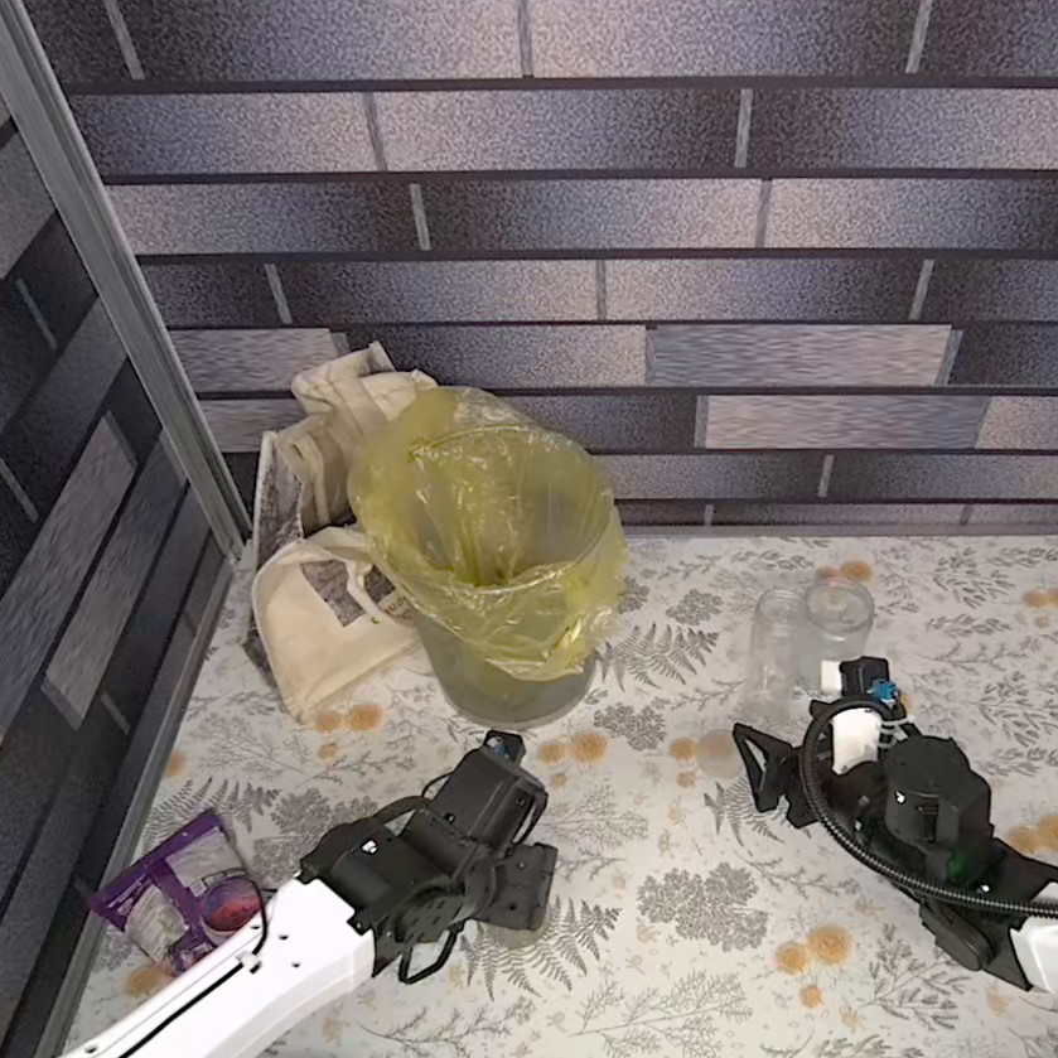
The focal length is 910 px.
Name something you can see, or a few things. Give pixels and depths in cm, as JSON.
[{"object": "grey mesh trash bin", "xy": [476, 687], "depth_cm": 103.1}]
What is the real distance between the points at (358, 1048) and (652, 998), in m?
0.27
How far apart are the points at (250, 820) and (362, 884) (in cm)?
49.3
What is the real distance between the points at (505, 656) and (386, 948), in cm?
39.8
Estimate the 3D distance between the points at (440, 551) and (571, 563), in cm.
21.8
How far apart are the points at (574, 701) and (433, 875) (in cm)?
50.2
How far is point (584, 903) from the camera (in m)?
0.91
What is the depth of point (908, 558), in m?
1.21
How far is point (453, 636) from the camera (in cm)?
85.7
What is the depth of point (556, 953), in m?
0.88
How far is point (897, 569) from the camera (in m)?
1.20
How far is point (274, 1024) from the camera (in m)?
0.49
